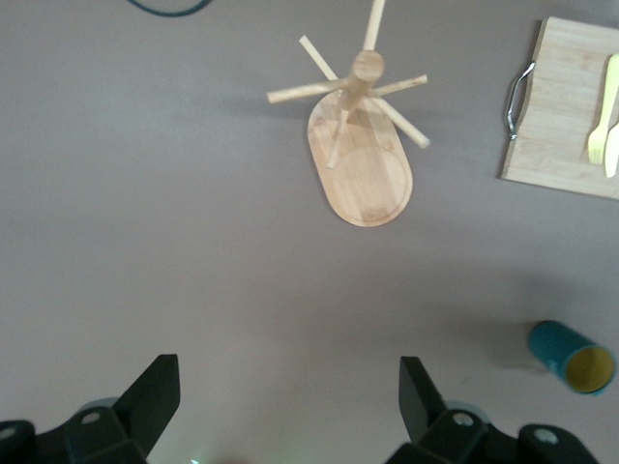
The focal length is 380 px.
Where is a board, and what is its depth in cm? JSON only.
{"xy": [571, 117], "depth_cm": 57.1}
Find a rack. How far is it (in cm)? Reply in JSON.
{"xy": [362, 163], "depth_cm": 59.0}
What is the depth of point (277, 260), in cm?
62.8
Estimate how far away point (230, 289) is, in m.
0.64
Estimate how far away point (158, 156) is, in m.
0.60
